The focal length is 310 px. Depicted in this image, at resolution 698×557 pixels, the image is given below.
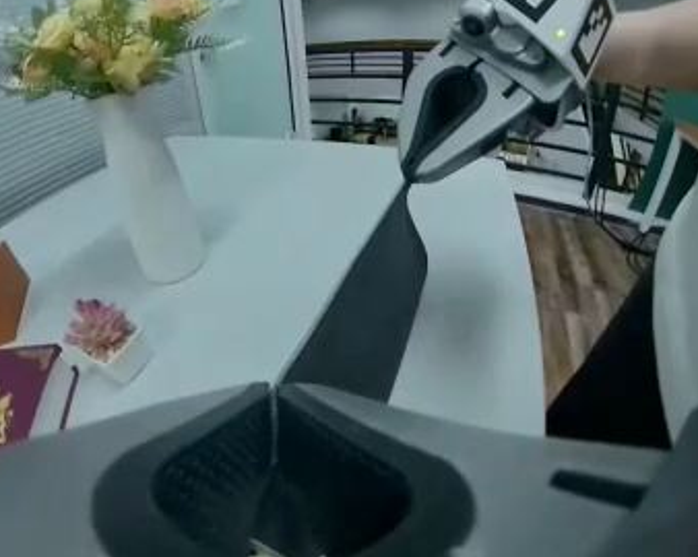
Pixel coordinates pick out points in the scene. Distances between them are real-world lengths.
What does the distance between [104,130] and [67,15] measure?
0.124 meters

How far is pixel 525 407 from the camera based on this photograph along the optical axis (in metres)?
0.261

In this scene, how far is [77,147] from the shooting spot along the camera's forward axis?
0.709 meters

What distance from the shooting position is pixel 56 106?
590 millimetres

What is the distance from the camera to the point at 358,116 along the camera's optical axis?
234.4 cm

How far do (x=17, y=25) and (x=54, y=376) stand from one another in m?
0.322

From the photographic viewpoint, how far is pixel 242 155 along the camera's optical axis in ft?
2.311

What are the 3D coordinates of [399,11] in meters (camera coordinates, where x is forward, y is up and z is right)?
(3.474, 3.647, 0.902)

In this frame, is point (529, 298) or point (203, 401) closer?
point (203, 401)

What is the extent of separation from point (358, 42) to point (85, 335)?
2.420 metres

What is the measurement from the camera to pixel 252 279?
0.372 m

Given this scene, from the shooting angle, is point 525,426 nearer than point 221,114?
Yes

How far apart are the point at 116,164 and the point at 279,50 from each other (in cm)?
210.1

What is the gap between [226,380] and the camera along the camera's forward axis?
0.886 ft

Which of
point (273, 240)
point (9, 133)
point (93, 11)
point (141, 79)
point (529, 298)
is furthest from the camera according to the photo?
point (9, 133)

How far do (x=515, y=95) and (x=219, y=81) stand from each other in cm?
252.3

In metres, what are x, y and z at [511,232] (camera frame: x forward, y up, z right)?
(0.456, 0.063, 0.244)

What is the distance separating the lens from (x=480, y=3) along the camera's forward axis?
16.3 centimetres

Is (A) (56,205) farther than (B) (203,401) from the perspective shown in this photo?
Yes

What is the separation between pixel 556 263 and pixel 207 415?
1.949 meters

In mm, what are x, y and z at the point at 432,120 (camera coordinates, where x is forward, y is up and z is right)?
(230, 122, 71)

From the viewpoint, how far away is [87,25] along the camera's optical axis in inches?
5.49

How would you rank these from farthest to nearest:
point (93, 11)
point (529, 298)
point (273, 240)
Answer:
1. point (273, 240)
2. point (529, 298)
3. point (93, 11)
